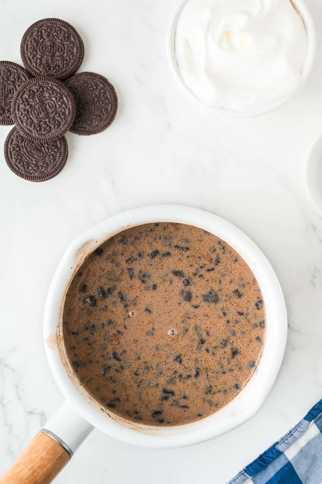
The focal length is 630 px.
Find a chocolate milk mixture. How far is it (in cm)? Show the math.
Location: (164, 324)
Endpoints: (90, 392), (237, 254)
Size in pixels = √((237 − 90)² + (392 − 254)²) = 202 px
Real size ≈ 14.5 cm
Depth = focal length × real size ÷ size in pixels = 630 × 14.5 ÷ 202 = 45.2 cm
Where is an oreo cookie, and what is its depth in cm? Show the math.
Location: (43, 109)
Endpoints: (36, 140), (50, 77)
Size in pixels = √((50 − 36)² + (140 − 77)²) = 65 px
Real size ≈ 4.5 cm
Depth = focal length × real size ÷ size in pixels = 630 × 4.5 ÷ 65 = 43.6 cm
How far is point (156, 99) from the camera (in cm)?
45.0
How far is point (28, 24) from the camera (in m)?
0.450
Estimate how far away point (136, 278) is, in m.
0.452
